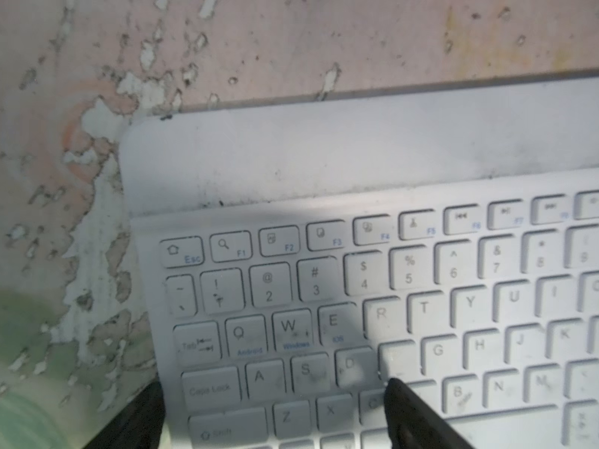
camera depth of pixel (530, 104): 10.1 centimetres
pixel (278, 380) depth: 8.7 centimetres
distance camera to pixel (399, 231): 9.2 centimetres
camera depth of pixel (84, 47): 7.4 centimetres
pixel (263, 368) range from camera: 8.6 centimetres
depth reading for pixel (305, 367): 8.8 centimetres
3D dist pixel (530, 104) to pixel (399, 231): 6.6 centimetres
